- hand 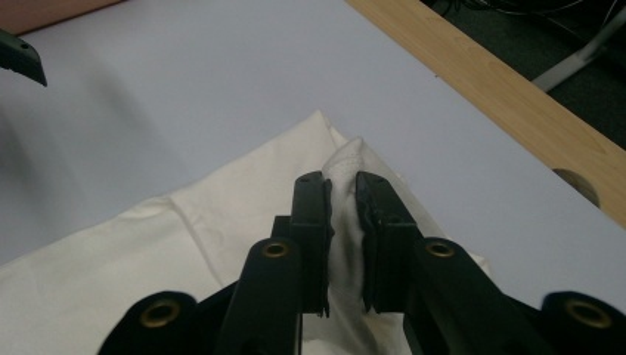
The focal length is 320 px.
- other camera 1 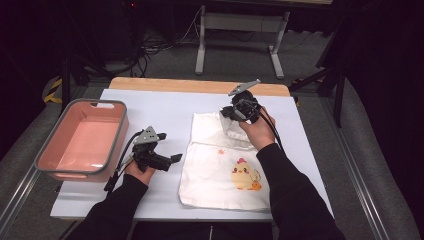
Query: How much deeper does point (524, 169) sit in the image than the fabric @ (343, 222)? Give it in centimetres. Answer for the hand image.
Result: 16.6
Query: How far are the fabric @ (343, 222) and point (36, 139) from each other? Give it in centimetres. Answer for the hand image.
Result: 27.3
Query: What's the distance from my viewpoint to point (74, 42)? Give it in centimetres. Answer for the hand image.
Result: 29.8
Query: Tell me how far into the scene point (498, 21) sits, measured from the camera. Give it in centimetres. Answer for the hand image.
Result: 141.5
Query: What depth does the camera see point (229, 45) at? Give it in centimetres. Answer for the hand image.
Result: 30.8
